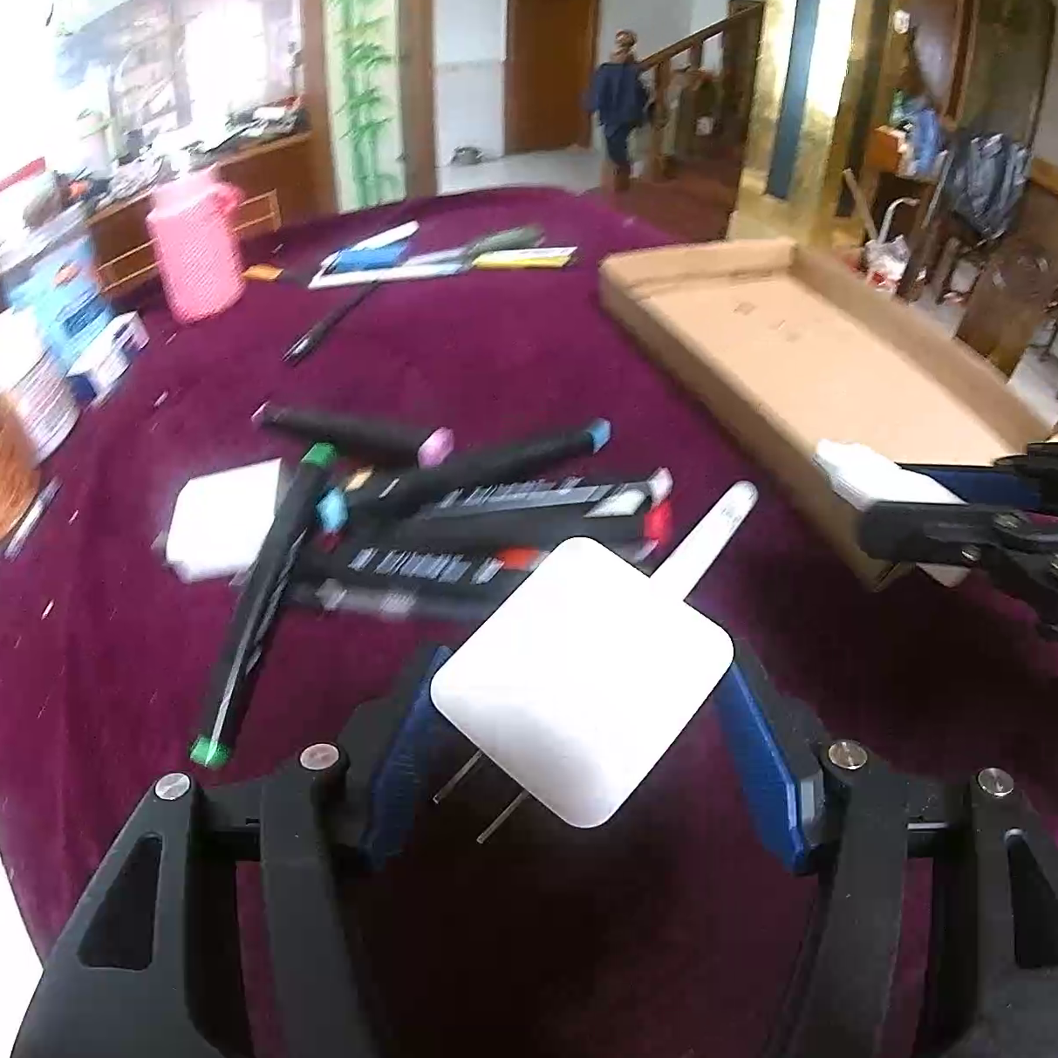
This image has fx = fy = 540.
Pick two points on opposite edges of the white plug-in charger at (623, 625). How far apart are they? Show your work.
Actual size ≈ 4.4 cm
Endpoints: (548, 555), (704, 702)
Apparent size = √((704 − 548)² + (702 − 555)²) = 214 px
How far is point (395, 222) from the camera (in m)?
0.546
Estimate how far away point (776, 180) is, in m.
1.791
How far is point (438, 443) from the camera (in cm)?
24.2
